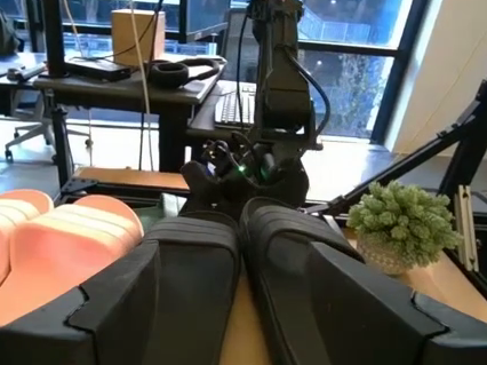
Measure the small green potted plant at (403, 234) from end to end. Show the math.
Real span ~ 13.0 cm
Edges: (388, 185), (414, 266)
Apparent span = sqrt((414 - 388)**2 + (266 - 185)**2) = 85 px
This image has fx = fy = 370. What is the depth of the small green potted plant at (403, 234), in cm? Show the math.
Distance from the camera = focal length * real span / apparent span = 370 * 13.0 / 85 = 56.6 cm
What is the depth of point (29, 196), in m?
0.378
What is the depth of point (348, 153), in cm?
335.4
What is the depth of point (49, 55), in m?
1.011
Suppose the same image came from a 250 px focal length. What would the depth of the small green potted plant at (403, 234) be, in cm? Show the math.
Distance from the camera = focal length * real span / apparent span = 250 * 13.0 / 85 = 38.2 cm
